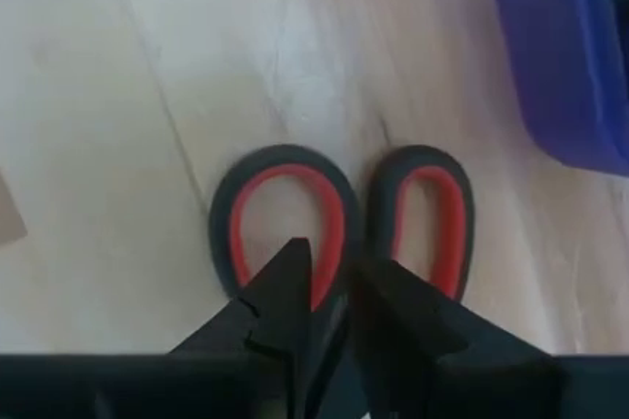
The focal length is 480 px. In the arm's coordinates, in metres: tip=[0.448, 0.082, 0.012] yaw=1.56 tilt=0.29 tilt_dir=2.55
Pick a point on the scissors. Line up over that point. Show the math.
Scissors: at (340, 224)
Going straight down, the gripper lands at: (313, 236)
Gap right in the picture ≈ 0.006 m
Gap up in the picture ≈ 0.004 m
Picture right, in the arm's axes = (cos(yaw), sin(yaw)) = (cos(1.56), sin(1.56)) = (0.011, 1.000)
Picture up, in the arm's axes = (-sin(yaw), cos(yaw)) = (-1.000, 0.011)
Move = gap right · picture right + gap up · picture up = 0.006 · (0.011, 1.000) + 0.004 · (-1.000, 0.011) = (-0.004, 0.006) m
Target = tip + move = (0.448, 0.082) + (-0.004, 0.006) = (0.444, 0.088) m
Length of the move = √((-0.004)² + 0.006²) = 0.007 m
Lined up before the move (within 0.02 m)? 0.007 < 0.02, so yes
